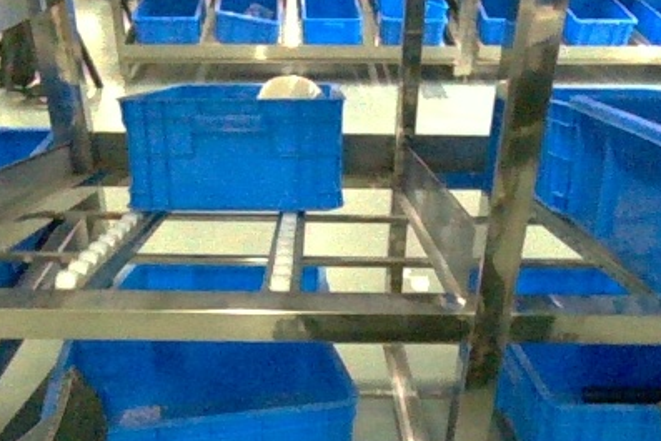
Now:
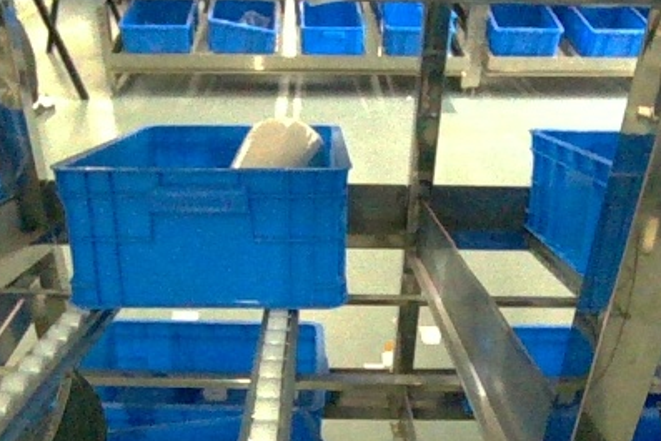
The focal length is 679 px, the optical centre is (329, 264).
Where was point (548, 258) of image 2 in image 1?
hidden
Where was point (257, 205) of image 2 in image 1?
[273, 127]
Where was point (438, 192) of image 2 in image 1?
[419, 141]
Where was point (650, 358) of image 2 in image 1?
[530, 175]
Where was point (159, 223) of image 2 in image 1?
[198, 142]
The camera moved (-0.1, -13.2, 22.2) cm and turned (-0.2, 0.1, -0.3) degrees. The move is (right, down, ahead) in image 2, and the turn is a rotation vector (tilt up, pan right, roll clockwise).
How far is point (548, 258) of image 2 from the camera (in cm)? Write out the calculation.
Match in image 1: hidden, so can't triangulate
Estimated depth: about 104.8 cm
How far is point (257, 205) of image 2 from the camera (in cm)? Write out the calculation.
Match in image 1: (273, 127)
Lens distortion: small
With the camera's turn undone = (273, 127) rotated by (0.2, -0.1, 0.3) degrees = (272, 124)
Shift in y = 124 - 205 = -81 px
Pixels from centre = 124 - 264 = -140 px
Depth = (focal length * move down - pixels from centre * move ahead) / shift = (679 * (-13.2) - (-140) * 22.2) / (-81) = (-8962.8 - (-3108)) / (-81) = -5854.8 / (-81) = 72.3 cm
